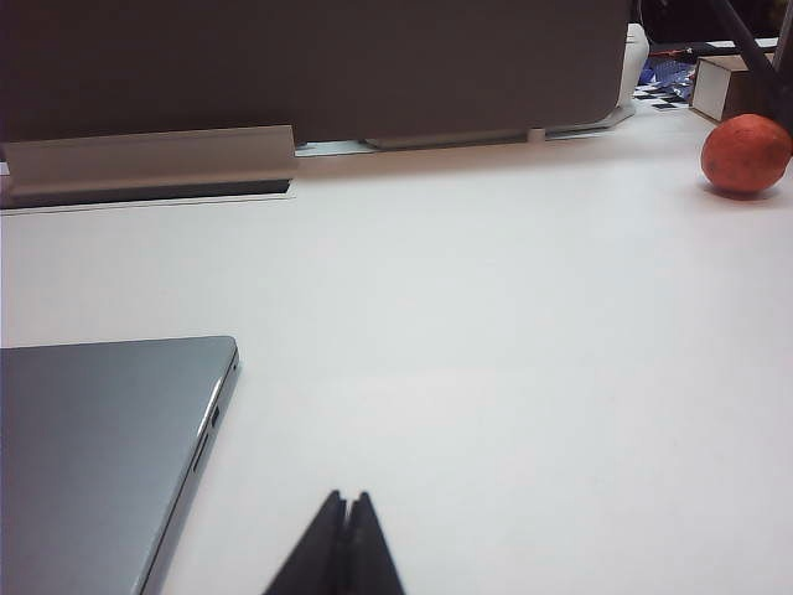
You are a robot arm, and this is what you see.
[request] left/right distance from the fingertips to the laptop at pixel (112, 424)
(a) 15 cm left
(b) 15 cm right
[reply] a
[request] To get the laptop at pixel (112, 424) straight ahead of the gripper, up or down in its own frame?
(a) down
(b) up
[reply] a
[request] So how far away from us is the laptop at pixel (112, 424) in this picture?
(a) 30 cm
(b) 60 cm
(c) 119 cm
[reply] a
